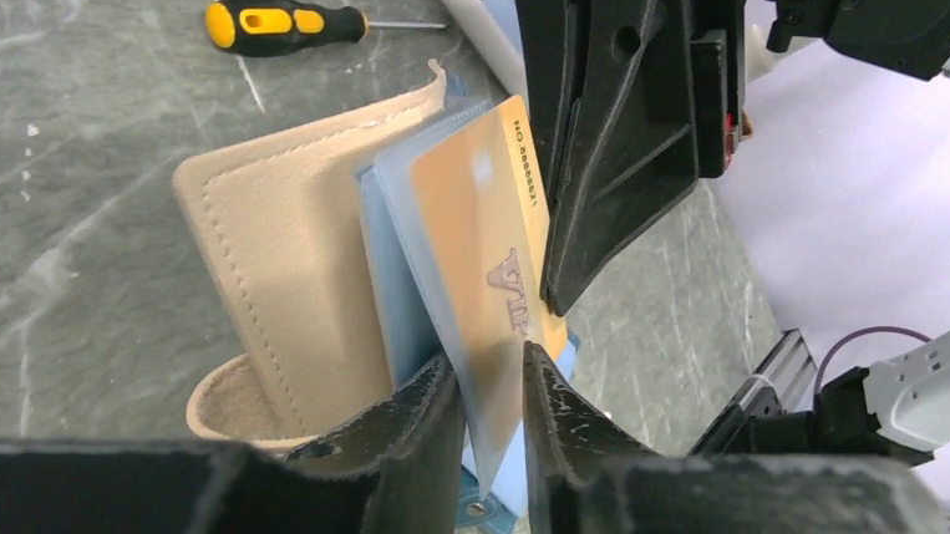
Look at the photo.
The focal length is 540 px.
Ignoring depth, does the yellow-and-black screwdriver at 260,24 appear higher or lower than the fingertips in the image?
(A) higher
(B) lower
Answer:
A
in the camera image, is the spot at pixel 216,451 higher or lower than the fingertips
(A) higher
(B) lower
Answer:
B
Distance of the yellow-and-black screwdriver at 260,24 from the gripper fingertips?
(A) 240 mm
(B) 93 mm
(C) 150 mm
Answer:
A
